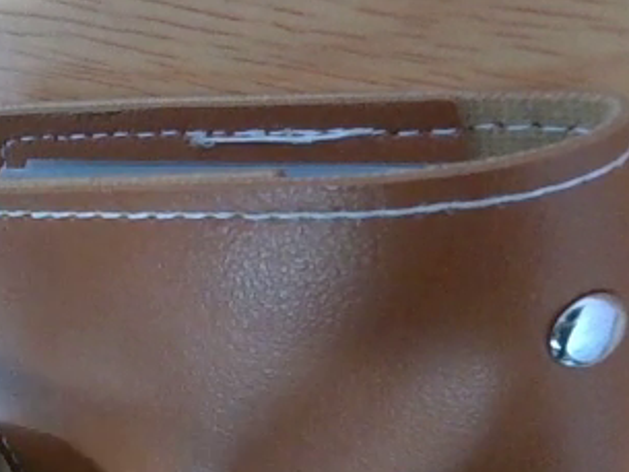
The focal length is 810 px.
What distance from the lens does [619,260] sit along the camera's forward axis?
2.51 inches

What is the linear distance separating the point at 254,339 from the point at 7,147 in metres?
0.037

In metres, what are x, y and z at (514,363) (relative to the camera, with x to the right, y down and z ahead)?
(0.016, 0.011, 0.067)

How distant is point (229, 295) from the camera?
0.241 ft

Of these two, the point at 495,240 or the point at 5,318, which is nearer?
the point at 495,240

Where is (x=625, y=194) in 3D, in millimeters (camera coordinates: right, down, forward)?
(23, -3, 62)

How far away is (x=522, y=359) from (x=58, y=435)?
0.058 metres

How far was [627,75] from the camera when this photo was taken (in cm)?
6.3

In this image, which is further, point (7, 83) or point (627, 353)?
point (7, 83)

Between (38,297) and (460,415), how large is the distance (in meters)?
0.045

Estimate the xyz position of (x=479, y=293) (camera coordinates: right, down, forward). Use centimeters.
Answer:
(1.3, 0.5, 6.4)

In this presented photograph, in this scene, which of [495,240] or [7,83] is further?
[7,83]

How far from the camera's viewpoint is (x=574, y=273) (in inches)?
2.47

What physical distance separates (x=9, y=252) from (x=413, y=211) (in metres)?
0.044

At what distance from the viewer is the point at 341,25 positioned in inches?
2.82

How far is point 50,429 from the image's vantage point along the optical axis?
9.6 centimetres

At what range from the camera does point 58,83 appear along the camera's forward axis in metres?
0.090

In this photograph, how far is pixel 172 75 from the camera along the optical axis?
8.2cm

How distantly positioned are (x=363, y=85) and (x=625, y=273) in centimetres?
2.7

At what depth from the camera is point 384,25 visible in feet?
0.229
